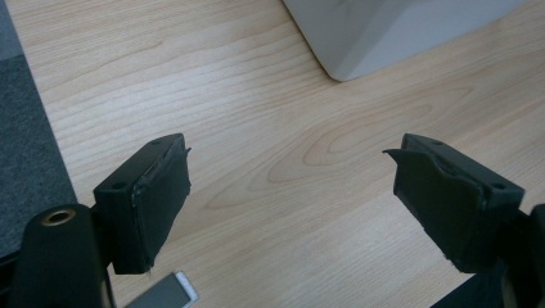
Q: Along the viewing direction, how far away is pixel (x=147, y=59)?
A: The depth is 212 millimetres.
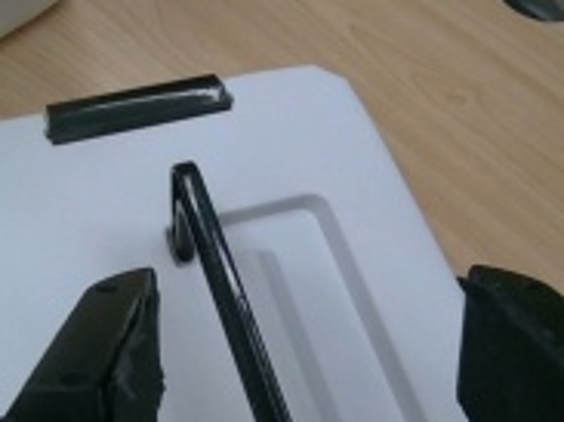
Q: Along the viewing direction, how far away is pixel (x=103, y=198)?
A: The depth is 228 millimetres.
